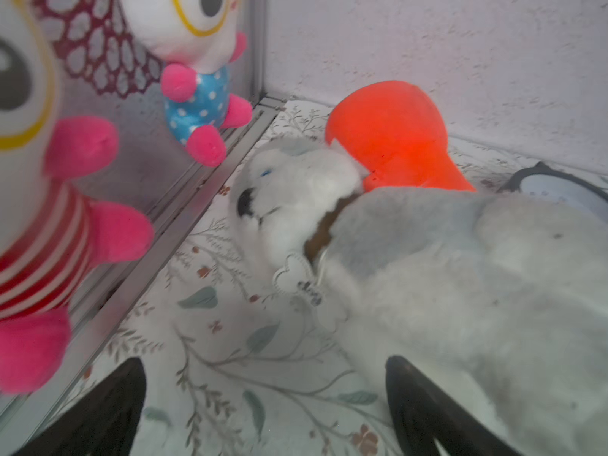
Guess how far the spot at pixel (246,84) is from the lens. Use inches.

17.0 inches

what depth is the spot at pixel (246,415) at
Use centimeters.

16.6 centimeters

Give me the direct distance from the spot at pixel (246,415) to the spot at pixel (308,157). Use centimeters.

16.6 centimeters

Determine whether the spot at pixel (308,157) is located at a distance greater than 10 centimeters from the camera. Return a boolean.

true

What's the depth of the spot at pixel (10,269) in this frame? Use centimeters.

9.6 centimeters

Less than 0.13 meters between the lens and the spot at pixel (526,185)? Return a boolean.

false

